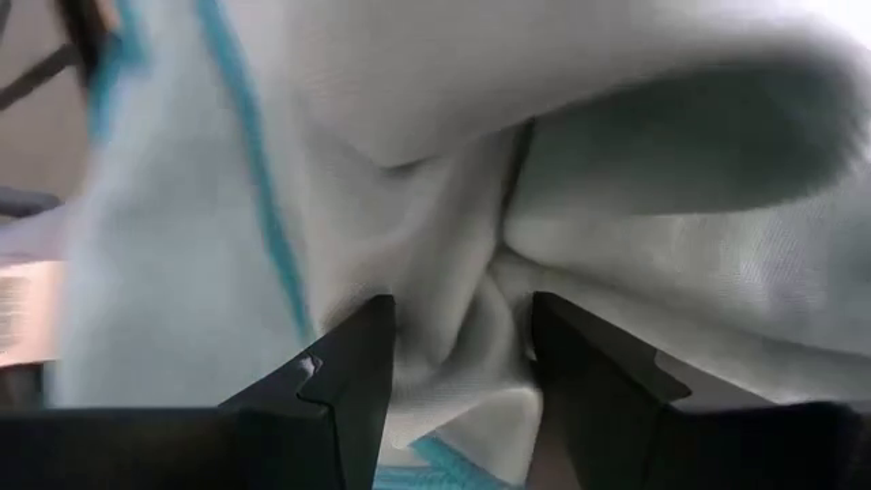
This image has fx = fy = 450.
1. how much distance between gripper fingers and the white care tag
Approx. 10.1cm
